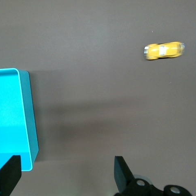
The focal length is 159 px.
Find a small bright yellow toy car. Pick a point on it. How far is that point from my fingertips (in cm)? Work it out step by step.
Where the fingertips would meet: pixel (68, 159), depth ≈ 16.4 cm
Small bright yellow toy car: pixel (163, 50), depth ≈ 49.5 cm
Forward = object depth - fingertip depth = 49.5 - 16.4 = 33.1 cm
Right of the fingertips ≈ 28.0 cm
Down from the fingertips ≈ -21.7 cm
Distance = √(forward² + right² + down²) = √(33.1² + 28.0² + (-21.7)²) = 48.5 cm
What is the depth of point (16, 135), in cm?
58.2
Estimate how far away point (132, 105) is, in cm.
54.5
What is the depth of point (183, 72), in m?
0.516
